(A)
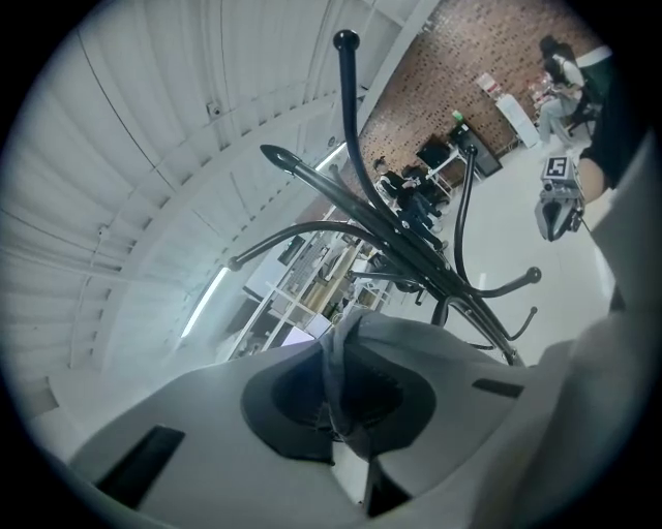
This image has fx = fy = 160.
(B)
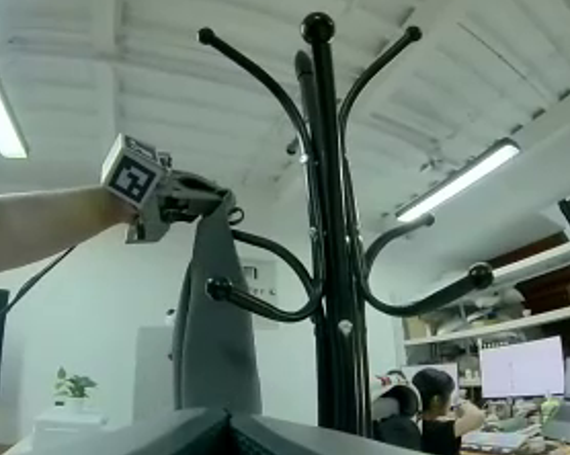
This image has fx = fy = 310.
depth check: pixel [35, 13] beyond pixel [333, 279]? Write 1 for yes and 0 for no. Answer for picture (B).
1
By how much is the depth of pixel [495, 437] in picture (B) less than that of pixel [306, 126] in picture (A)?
0.57 m.
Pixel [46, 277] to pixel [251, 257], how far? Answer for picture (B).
1.64 m.
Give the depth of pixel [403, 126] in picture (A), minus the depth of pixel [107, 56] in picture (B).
1.04 m.
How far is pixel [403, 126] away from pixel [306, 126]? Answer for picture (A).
1.94 m.
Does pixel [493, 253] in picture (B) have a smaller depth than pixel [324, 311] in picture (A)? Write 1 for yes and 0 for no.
0
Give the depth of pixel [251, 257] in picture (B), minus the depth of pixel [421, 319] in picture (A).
0.71 m.
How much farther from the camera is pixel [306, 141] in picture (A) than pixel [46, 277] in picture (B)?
0.29 m.
